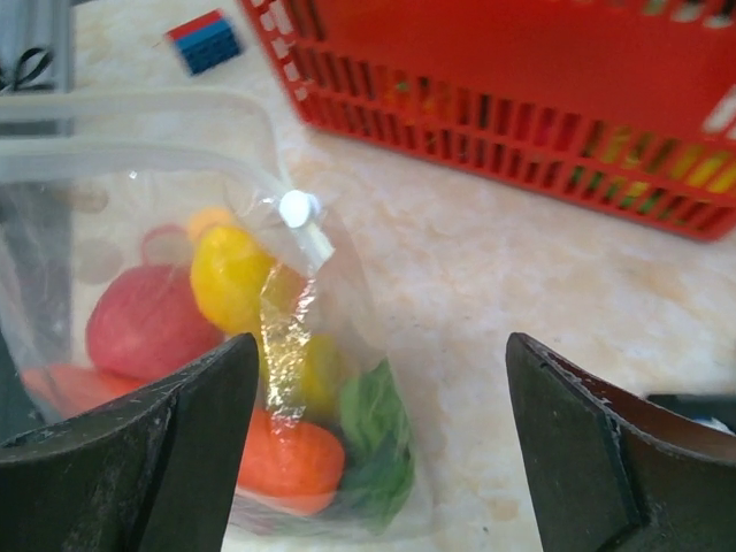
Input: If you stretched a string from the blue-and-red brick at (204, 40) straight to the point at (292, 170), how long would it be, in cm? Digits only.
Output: 18.2
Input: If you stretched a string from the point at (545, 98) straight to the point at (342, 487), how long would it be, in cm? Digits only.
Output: 26.3
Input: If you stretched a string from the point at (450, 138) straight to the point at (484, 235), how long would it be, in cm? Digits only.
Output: 8.4
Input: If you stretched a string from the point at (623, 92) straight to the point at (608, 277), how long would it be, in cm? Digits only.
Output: 14.8
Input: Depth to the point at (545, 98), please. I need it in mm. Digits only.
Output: 313
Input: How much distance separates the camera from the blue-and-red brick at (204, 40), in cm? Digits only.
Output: 51.7
